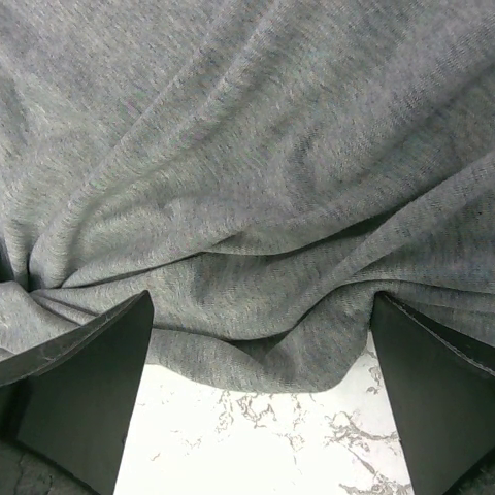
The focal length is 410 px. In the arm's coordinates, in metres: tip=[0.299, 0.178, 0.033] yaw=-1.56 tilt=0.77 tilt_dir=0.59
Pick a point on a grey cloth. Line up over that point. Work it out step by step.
Grey cloth: at (264, 164)
Going straight down, the gripper lands at: (272, 296)
Gap right in the image ≈ -0.008 m
Gap up in the image ≈ 0.049 m
Image right, in the arm's axes = (cos(yaw), sin(yaw)) = (cos(-1.56), sin(-1.56)) = (0.011, -1.000)
Image up, in the arm's axes = (-sin(yaw), cos(yaw)) = (1.000, 0.011)
Move = gap right * image right + gap up * image up = -0.008 * (0.011, -1.000) + 0.049 * (1.000, 0.011) = (0.049, 0.009) m
New position = tip + move = (0.299, 0.178) + (0.049, 0.009) = (0.348, 0.187) m
Length of the move = sqrt(0.049^2 + 0.009^2) = 0.050 m
Lined up before the move (within 0.02 m)? 0.050 >= 0.02, so no
